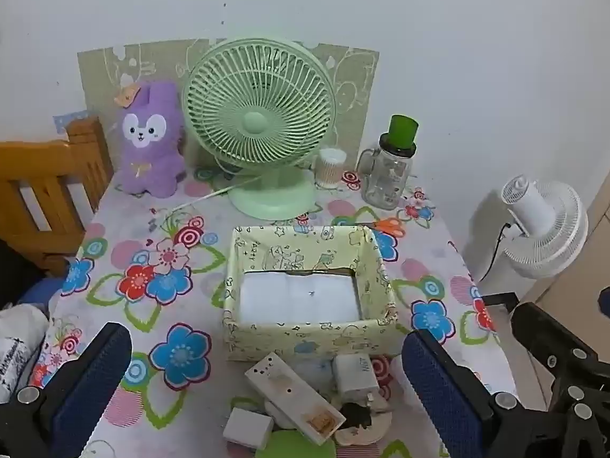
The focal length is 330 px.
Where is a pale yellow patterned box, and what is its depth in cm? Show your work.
Location: (259, 248)
Endpoints: (309, 226), (315, 357)
Apparent size = √((315 − 309)² + (357 − 226)²) = 131 px
True size ≈ 17.7 cm
Depth = focal length × true size / apparent size = 330 × 17.7 / 131 = 44.6 cm
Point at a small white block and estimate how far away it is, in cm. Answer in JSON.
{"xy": [248, 428], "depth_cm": 31.9}
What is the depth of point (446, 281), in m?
0.515
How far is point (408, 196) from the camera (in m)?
0.685
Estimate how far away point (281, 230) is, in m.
0.451
